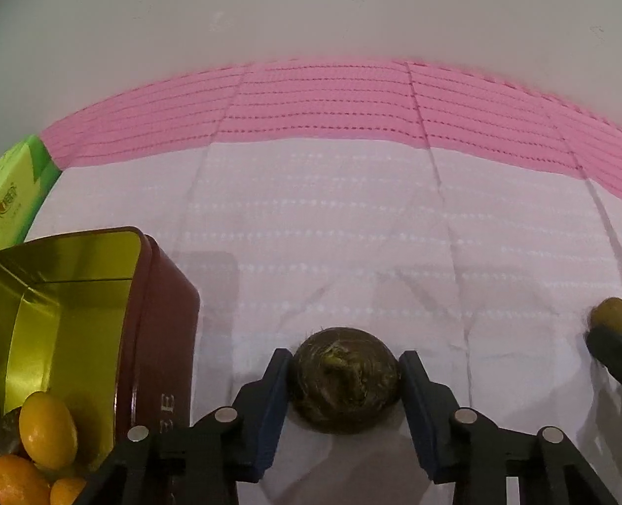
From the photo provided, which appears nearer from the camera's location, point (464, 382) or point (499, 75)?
point (464, 382)

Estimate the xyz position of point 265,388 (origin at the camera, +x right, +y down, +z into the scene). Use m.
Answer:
(-0.015, 0.042, 0.088)

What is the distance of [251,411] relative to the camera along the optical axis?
0.077 m

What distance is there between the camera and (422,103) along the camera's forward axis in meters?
0.218

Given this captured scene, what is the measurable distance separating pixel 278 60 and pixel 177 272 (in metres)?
0.260

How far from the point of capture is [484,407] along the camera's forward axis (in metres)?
0.104

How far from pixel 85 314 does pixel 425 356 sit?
0.617 ft

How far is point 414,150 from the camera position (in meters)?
0.189

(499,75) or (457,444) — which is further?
(499,75)

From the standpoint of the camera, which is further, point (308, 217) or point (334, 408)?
point (308, 217)

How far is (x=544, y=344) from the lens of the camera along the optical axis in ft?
0.373

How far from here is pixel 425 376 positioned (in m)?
0.088

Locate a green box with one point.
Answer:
(3, 201)

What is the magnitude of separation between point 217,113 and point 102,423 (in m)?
0.237

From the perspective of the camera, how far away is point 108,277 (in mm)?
147

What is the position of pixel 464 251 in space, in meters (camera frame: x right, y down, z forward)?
(0.080, -0.001, 0.146)

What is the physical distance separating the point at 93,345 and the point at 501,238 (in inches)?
9.41

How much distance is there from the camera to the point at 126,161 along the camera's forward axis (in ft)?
0.705
